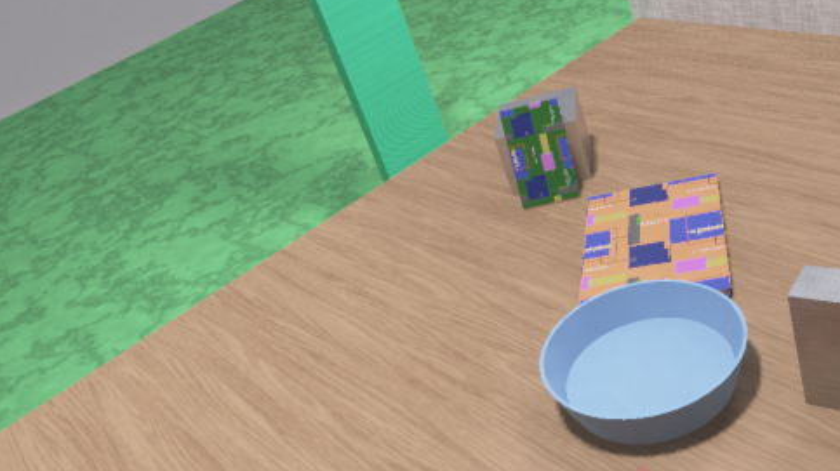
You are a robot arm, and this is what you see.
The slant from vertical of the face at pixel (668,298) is 19 degrees.
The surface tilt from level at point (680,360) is 0 degrees.
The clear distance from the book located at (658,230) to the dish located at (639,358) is 17 mm.
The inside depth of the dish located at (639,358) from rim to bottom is 27 mm.
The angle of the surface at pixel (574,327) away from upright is 20 degrees.
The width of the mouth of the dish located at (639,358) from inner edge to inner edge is 137 mm.
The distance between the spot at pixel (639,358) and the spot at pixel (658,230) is 161 mm.
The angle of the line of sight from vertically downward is 62 degrees.
